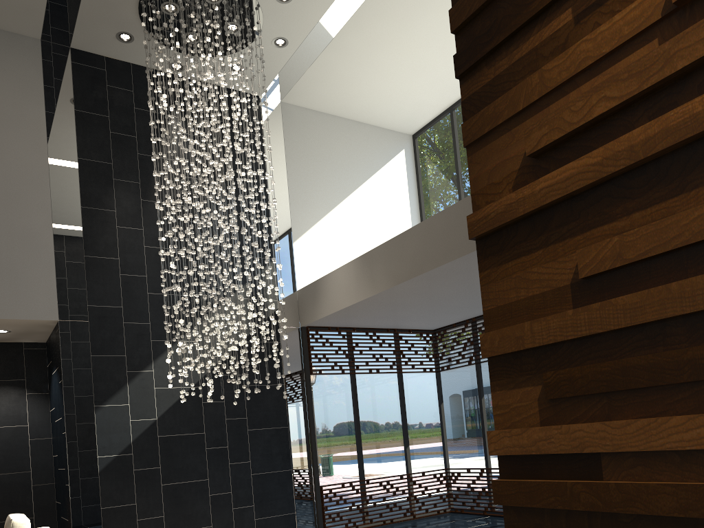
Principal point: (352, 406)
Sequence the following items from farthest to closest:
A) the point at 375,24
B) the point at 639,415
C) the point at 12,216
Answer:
the point at 375,24, the point at 12,216, the point at 639,415

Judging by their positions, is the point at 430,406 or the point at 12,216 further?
the point at 430,406

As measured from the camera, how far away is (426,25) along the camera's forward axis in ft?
22.5

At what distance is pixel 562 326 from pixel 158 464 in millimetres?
6406

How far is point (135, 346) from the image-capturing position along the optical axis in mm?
6784

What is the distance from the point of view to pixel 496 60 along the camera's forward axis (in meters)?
1.10

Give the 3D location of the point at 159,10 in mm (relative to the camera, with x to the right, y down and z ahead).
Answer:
(-2035, -4177, 6256)

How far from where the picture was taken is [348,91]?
804 cm

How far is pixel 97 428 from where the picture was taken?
21.3 feet

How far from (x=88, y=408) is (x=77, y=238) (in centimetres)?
188

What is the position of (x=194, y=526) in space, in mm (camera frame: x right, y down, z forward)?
(-1844, 1415, 6958)

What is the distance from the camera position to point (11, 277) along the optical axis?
6167 millimetres

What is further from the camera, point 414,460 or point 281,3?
point 414,460

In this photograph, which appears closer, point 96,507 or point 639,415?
point 639,415

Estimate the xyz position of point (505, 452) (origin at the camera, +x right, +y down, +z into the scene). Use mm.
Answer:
(283, 84, 1094)

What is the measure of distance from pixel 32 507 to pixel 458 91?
7.84m

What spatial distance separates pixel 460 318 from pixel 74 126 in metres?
5.30

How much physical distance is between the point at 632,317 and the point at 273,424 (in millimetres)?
6902

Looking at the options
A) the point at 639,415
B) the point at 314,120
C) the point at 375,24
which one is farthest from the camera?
the point at 314,120

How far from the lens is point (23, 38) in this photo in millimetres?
6441

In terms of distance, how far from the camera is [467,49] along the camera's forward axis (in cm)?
114

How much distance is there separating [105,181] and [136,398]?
2.51 m

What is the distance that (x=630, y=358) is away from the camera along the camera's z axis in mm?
893
